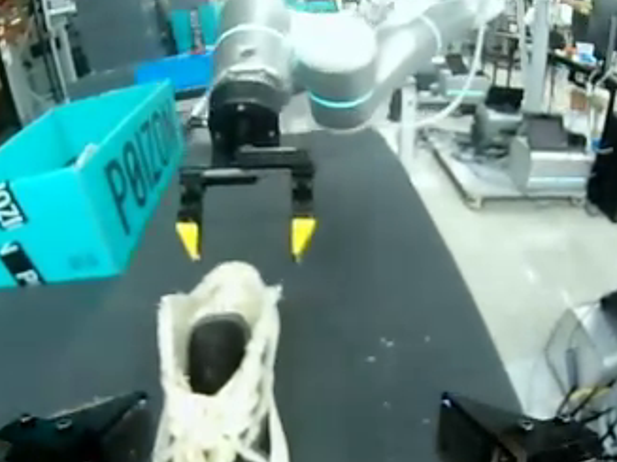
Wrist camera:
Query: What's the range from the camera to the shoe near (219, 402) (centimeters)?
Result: 22.5 centimeters.
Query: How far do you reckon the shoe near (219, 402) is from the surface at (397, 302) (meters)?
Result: 0.231 meters.
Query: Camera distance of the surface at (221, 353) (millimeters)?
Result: 268 millimeters.
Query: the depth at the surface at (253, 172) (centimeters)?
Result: 39.4 centimeters.
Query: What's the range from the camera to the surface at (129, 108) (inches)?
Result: 28.6 inches.
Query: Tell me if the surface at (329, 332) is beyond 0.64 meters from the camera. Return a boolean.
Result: False
